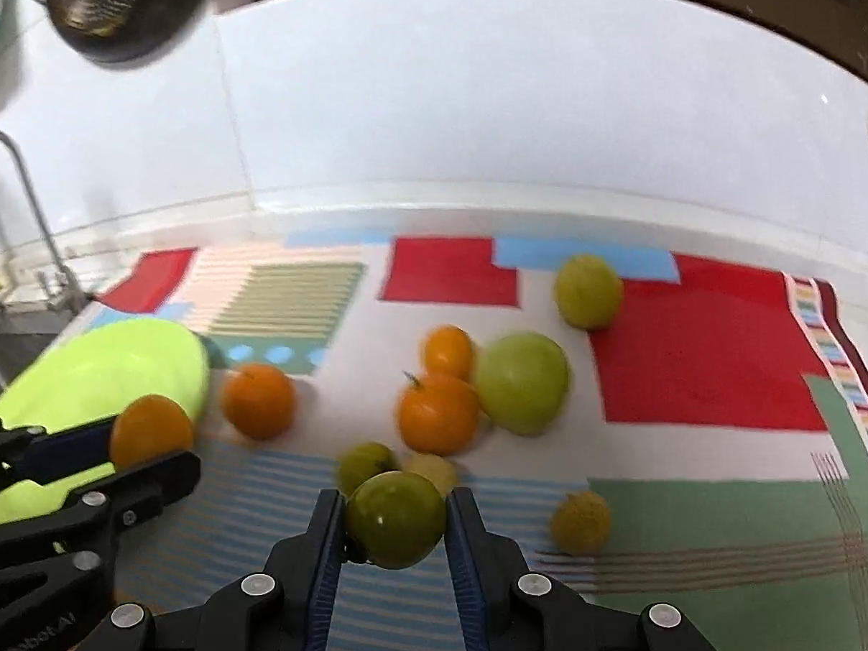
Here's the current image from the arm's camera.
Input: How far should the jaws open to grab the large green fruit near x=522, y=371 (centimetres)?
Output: 4.5 cm
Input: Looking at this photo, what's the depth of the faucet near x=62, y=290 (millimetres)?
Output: 385 mm
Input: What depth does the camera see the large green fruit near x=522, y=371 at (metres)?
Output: 0.197 m
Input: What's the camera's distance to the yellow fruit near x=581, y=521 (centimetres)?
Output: 15.7 cm
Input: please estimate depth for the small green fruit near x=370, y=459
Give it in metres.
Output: 0.189 m
